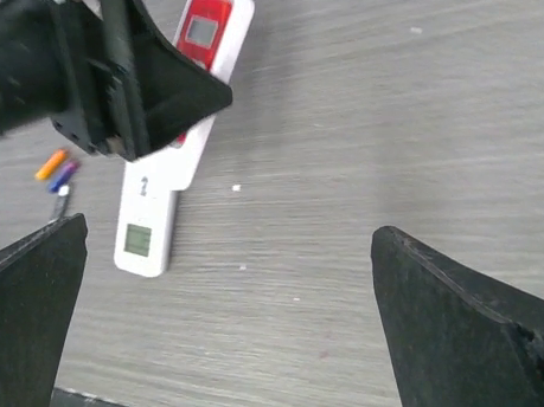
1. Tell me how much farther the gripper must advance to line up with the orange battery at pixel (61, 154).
That'd be 25.7 cm.
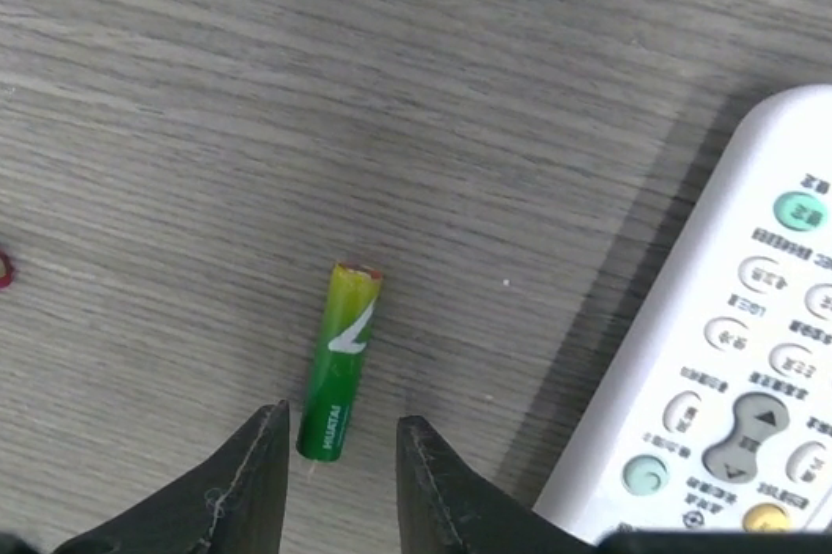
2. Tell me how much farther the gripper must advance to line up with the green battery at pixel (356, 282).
That'd be 1.6 cm.
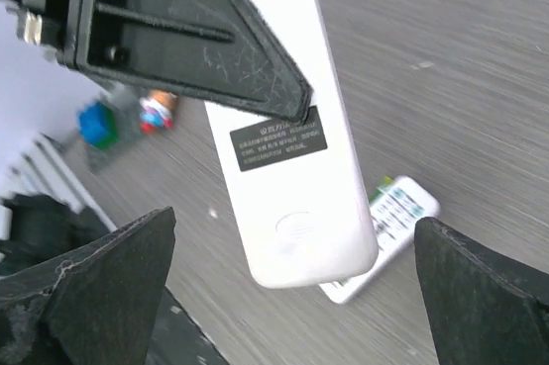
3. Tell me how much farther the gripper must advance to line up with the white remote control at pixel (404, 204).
That'd be 14.9 cm.
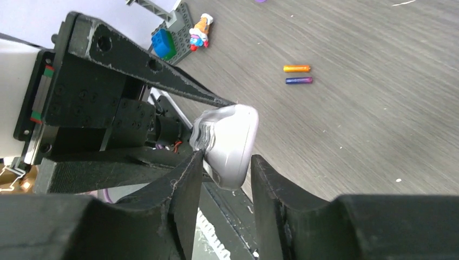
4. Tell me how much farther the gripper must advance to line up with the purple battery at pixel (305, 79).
That'd be 22.0 cm.
